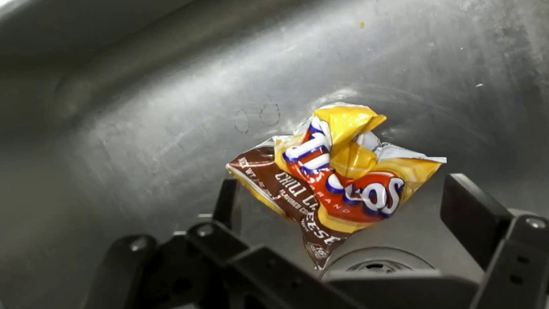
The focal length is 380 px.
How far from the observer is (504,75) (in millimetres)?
256

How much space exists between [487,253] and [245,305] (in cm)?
8.6

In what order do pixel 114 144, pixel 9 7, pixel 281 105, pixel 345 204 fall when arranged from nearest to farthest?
1. pixel 9 7
2. pixel 345 204
3. pixel 281 105
4. pixel 114 144

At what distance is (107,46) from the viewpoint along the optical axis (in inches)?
10.44

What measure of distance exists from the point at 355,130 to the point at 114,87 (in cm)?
19.0

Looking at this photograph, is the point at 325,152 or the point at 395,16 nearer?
the point at 325,152

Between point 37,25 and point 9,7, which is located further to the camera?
point 37,25

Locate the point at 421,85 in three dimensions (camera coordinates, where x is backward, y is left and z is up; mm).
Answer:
(-267, -104, 49)

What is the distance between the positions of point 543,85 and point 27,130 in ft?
1.15

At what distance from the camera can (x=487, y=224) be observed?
127 mm

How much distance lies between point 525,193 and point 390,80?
126 millimetres

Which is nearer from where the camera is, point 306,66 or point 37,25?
point 37,25

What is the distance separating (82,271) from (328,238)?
176 mm

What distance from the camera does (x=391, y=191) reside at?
0.23 meters

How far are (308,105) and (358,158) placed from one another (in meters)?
0.06

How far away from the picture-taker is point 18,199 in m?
0.24

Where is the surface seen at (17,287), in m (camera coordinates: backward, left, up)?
(-0.221, 0.151, -0.078)

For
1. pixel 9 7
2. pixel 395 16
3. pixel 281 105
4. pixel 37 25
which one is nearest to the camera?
pixel 9 7

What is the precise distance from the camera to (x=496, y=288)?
8.0 centimetres

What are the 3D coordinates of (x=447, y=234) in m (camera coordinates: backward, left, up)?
(-0.290, -0.132, -0.061)

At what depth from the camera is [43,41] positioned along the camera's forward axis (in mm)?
211

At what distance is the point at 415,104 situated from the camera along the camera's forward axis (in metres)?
0.27

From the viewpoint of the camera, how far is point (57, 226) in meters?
0.26
